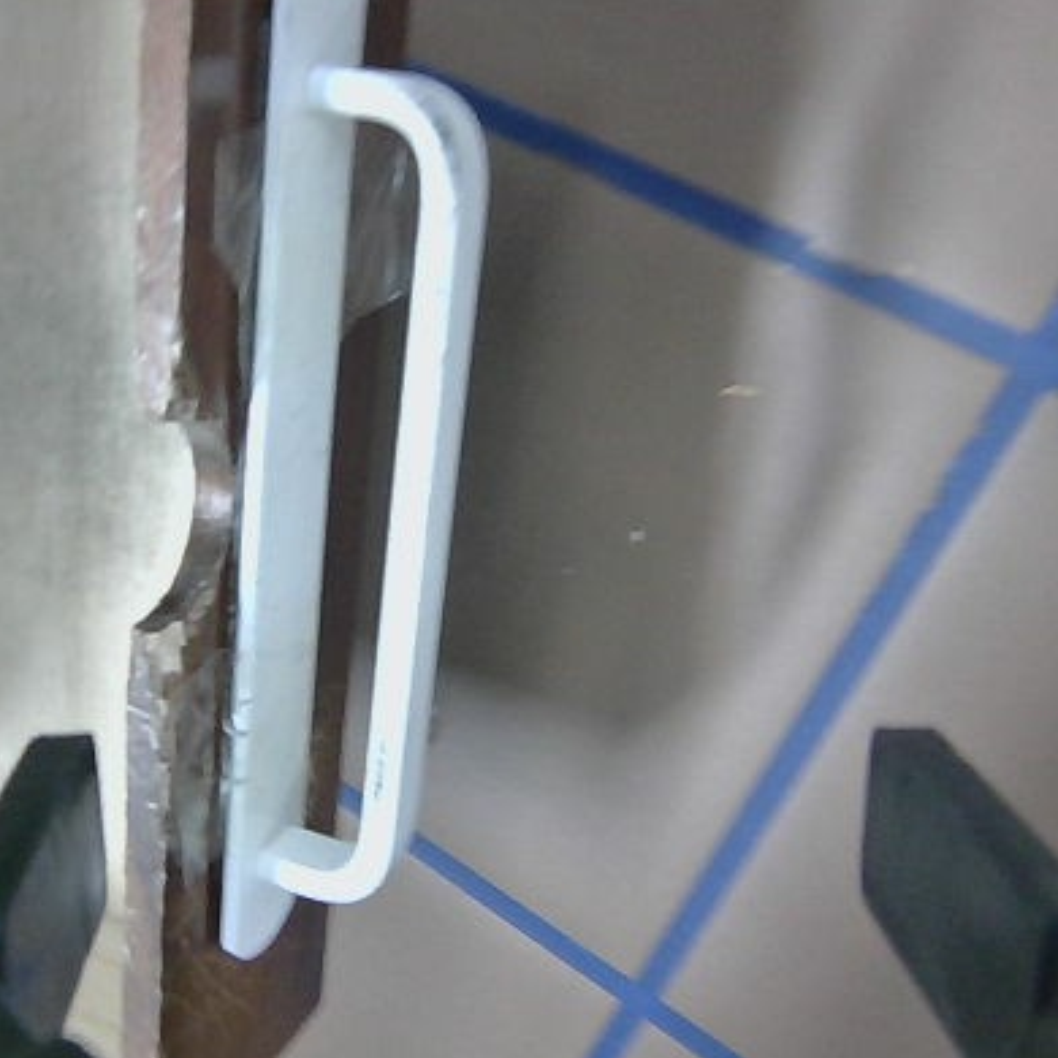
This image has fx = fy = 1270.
(1) 0.7 in wide hole, the handle located at (278, 858) pass or not
1. No
2. Yes
Solution: 1
(2) Quick one: depth of the handle located at (278, 858)?
1. 10.3 in
2. 2.2 in
3. 4.7 in
Solution: 1
(3) what length is the handle located at (278, 858)
1. 11.8 in
2. 21.5 in
3. 6.5 in
Solution: 3
